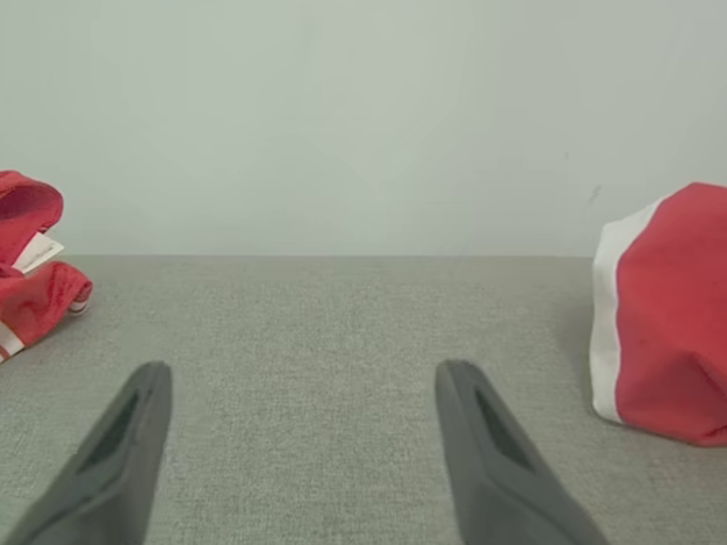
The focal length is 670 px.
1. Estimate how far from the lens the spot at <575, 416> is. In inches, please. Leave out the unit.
11.8
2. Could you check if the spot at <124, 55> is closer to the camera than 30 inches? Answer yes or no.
Yes
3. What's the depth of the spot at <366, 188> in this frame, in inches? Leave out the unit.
25.4
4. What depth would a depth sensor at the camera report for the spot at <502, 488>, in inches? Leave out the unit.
3.2
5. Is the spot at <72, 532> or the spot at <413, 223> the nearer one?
spot at <72, 532>
